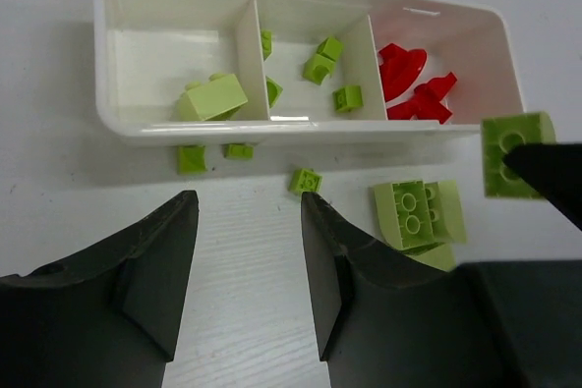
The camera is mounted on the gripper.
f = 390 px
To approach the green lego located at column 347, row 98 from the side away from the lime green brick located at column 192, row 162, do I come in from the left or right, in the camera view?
right
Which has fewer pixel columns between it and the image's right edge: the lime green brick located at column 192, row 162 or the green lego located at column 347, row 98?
the green lego
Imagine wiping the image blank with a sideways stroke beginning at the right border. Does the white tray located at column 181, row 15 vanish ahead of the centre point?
no
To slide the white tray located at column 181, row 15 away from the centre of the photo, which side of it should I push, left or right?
right
